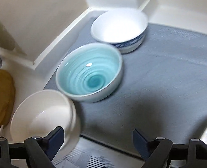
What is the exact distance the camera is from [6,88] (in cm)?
37.5

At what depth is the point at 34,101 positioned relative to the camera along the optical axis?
0.901 ft

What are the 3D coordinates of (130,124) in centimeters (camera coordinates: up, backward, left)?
(-6.5, -24.5, -4.4)

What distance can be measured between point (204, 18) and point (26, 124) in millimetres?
499

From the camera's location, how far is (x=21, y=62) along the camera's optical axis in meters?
0.355

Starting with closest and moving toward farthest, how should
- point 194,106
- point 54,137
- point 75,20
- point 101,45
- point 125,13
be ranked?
point 54,137 → point 194,106 → point 101,45 → point 125,13 → point 75,20

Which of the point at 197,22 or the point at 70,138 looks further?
the point at 197,22

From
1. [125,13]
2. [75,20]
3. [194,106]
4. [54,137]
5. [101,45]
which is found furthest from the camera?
[75,20]

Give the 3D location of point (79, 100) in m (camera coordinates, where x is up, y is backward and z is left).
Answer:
(-0.025, -0.252, 0.039)

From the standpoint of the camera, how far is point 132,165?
0.207 m

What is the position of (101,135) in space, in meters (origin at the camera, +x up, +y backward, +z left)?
(-0.084, -0.249, 0.004)

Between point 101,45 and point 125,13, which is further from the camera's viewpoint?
point 125,13

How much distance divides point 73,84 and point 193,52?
256 mm

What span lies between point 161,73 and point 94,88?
13.1 cm

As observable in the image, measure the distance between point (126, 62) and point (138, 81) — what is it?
0.184ft

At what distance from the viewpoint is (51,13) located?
329mm

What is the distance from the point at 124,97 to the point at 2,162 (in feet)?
0.782

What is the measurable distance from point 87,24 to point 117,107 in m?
0.252

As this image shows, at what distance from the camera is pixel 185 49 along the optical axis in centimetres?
29.7

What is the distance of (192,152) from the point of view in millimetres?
68

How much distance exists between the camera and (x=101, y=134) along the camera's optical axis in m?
0.250

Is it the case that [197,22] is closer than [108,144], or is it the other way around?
[108,144]

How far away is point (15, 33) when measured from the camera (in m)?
0.274
